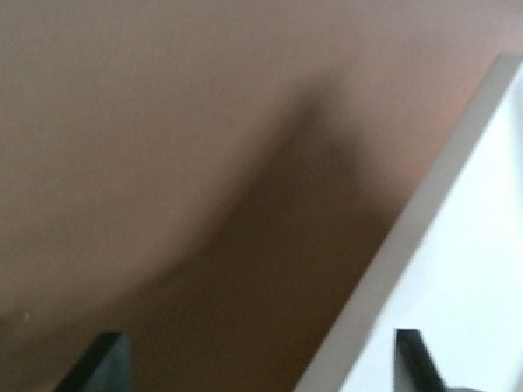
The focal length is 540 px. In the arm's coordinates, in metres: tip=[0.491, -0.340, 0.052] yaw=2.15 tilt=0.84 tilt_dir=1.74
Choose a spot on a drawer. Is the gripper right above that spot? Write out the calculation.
Drawer: at (516, 223)
Going straight down, the gripper lands at: (262, 349)
Offset right in the image ≈ 0.156 m
Offset up in the image ≈ -0.019 m (measured parallel to the ground, though from here the point appears above the landing spot)
Image right, in the arm's axes = (cos(yaw), sin(yaw)) = (cos(2.15), sin(2.15)) = (-0.547, 0.837)
Image up, in the arm's axes = (-sin(yaw), cos(yaw)) = (-0.837, -0.547)
Move = offset right × image right + offset up × image up = 0.156 × (-0.547, 0.837) + (-0.019) × (-0.837, -0.547) = (-0.069, 0.141) m
Target = tip + move = (0.491, -0.340) + (-0.069, 0.141) = (0.422, -0.199) m
Distance to move = √((-0.069)² + 0.141²) = 0.157 m
Lined up (within 0.02 m)? 0.157 ≥ 0.02, so no
